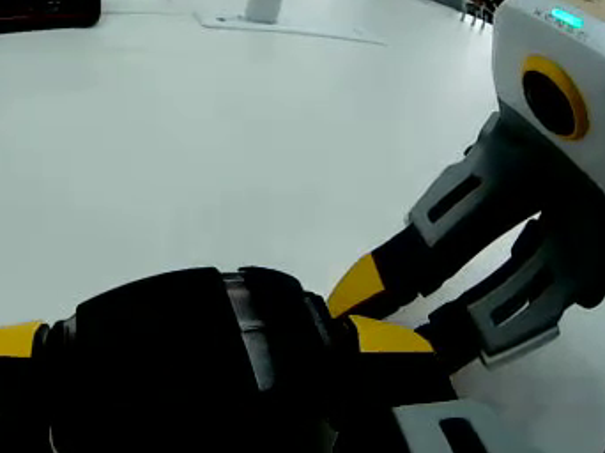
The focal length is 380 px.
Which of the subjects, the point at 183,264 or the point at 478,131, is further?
the point at 478,131

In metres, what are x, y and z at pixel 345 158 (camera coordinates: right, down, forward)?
(0.035, -0.053, 0.295)

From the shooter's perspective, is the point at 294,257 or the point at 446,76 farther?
the point at 446,76

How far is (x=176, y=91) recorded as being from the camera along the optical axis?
0.939 feet

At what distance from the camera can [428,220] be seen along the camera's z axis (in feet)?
0.496

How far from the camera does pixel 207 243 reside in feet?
0.657

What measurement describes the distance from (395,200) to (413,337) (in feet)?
0.611

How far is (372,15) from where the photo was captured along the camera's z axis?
703mm

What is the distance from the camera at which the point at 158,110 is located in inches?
10.31

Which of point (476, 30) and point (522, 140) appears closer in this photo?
point (522, 140)

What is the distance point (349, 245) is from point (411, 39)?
59.0cm

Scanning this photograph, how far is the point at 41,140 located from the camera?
0.658ft

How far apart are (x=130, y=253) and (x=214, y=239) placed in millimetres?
48

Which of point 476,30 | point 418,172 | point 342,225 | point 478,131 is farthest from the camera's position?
point 476,30

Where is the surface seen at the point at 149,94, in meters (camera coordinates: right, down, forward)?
(-0.123, -0.106, 0.272)

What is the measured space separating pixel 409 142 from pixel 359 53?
21.4 cm

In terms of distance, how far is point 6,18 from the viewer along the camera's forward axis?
262 mm

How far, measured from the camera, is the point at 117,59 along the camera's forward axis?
294mm

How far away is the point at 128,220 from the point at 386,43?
54.8cm

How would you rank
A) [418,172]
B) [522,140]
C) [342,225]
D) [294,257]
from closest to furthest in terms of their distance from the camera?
1. [522,140]
2. [294,257]
3. [342,225]
4. [418,172]

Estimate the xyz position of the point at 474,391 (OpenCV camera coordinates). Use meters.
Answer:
(0.108, 0.101, 0.193)

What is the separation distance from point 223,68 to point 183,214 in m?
0.199

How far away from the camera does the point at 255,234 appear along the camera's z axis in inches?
8.52
